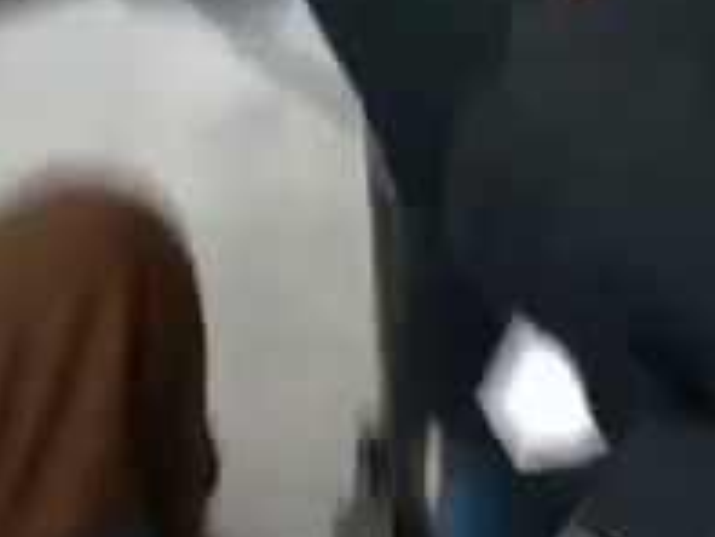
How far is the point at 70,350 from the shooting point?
890 mm

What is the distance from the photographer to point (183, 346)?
956mm

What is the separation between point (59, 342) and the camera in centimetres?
88.8

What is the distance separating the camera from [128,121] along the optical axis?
1.797m

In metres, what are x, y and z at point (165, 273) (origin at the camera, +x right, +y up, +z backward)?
(-0.136, -0.003, -0.938)

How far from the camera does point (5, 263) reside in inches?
34.95

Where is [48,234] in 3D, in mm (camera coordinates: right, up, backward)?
(-208, 25, -899)

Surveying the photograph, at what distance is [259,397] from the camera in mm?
1490

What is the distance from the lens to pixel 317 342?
1.487m

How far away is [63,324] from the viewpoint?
0.889m

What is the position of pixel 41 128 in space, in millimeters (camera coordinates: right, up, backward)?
(-444, 207, -1867)

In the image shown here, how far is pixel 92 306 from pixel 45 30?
117.6 cm

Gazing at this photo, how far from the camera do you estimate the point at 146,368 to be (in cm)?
92.6
